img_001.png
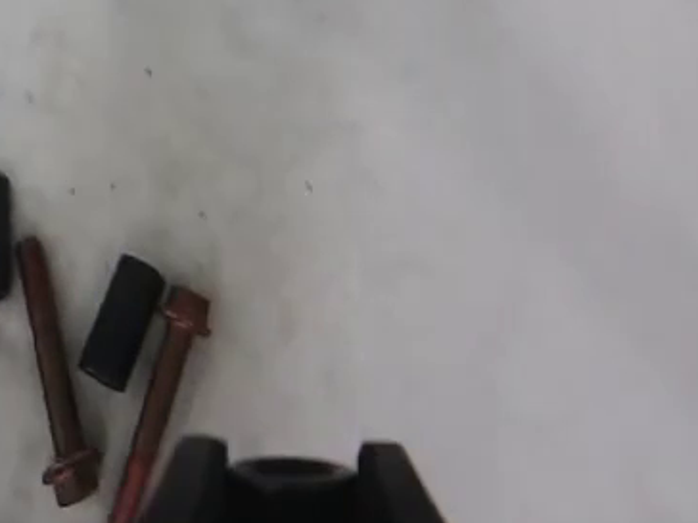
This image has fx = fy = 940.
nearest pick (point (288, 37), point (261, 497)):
Point (261, 497)
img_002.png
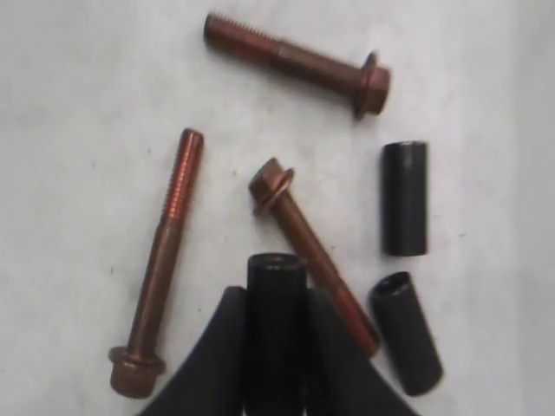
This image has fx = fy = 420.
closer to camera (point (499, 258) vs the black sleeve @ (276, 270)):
The black sleeve @ (276, 270)
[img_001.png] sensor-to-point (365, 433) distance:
291 millimeters
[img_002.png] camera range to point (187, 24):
150 millimeters
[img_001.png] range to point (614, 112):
325 millimeters
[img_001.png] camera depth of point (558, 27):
329 millimeters
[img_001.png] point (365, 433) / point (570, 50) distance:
148 millimeters
